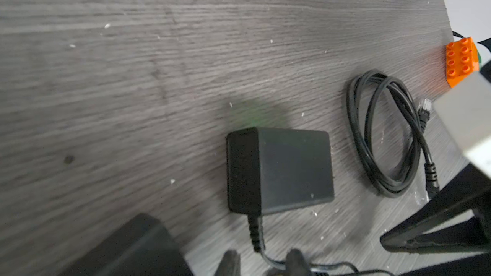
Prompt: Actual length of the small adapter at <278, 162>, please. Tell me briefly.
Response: Estimated 5.2 cm.

